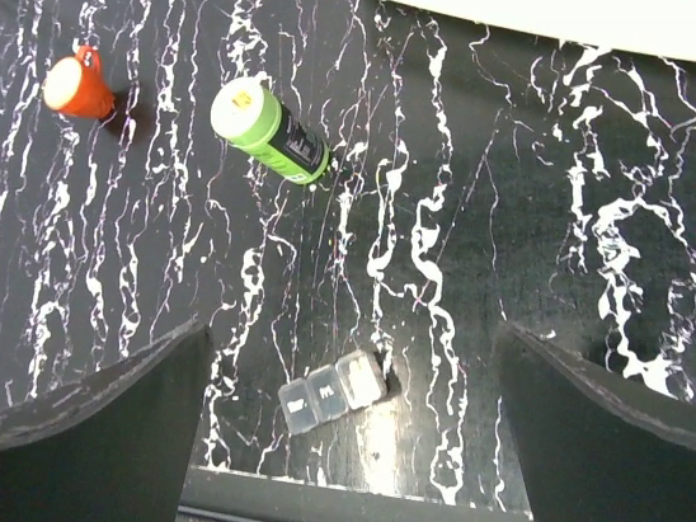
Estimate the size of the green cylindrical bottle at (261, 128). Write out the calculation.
Actual size ≈ 11.0 cm
Edges: (220, 92), (317, 177)
Apparent size = √((317 − 220)² + (177 − 92)²) = 129 px
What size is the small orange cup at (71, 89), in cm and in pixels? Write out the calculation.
Actual size ≈ 6.7 cm
Edges: (45, 99), (102, 78)
Apparent size = √((102 − 45)² + (99 − 78)²) = 61 px
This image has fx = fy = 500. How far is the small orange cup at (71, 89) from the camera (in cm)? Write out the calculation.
Depth = focal length × actual size ÷ apparent size = 500 × 6.7 ÷ 61 = 54.9 cm
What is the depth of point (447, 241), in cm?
39.6
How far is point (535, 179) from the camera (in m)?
0.38
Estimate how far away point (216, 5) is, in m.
0.56
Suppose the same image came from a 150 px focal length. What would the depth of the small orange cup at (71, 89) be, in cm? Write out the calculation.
Depth = focal length × actual size ÷ apparent size = 150 × 6.7 ÷ 61 = 16.5 cm
